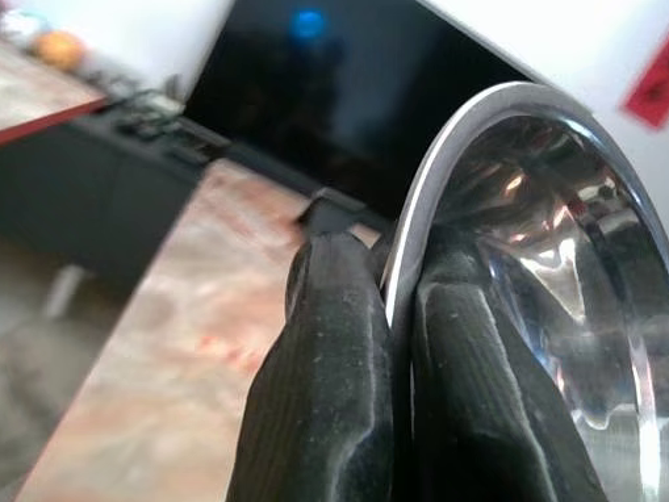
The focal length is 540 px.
Question: I'd like the distance from the camera to the spot at 375,342.
A. 0.063 metres
B. 0.020 metres
C. 0.113 metres
D. 0.036 metres
Answer: A

Question: What's the camera's distance to the spot at 221,203?
A. 0.801 metres
B. 1.652 metres
Answer: A

Question: how far is the spot at 323,312 from the bowl at 578,283 in real life
A. 0.279 metres
B. 0.035 metres
C. 0.070 metres
D. 0.139 metres
Answer: D

Question: Find the depth of the bowl at 578,283.
A. 0.178 metres
B. 0.310 metres
C. 0.059 metres
D. 0.102 metres
Answer: A

Question: Report the depth value at the spot at 560,166.
A. 0.751 metres
B. 0.343 metres
C. 0.157 metres
Answer: C

Question: Determine the distance from the spot at 366,352 to the spot at 560,166.
A. 0.175 metres
B. 0.120 metres
Answer: B

Question: How far off is the spot at 366,352 from whoever took this picture?
A. 0.033 metres
B. 0.061 metres
Answer: B

